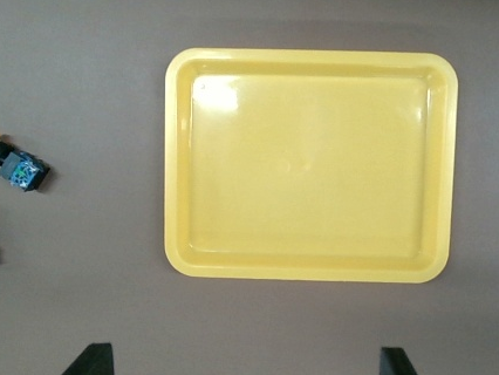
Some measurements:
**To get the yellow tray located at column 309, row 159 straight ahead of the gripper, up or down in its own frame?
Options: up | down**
up

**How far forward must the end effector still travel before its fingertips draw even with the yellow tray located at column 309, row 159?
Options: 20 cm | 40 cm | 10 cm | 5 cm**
40 cm

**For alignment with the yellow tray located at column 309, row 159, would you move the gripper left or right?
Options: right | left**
right

